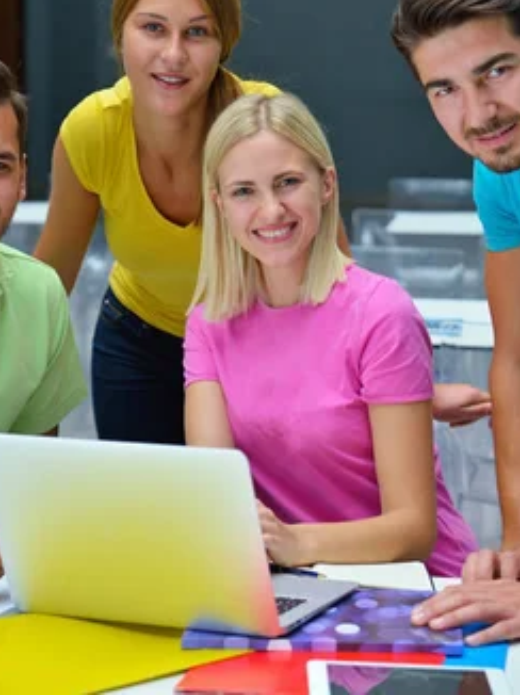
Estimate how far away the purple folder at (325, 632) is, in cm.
174.5
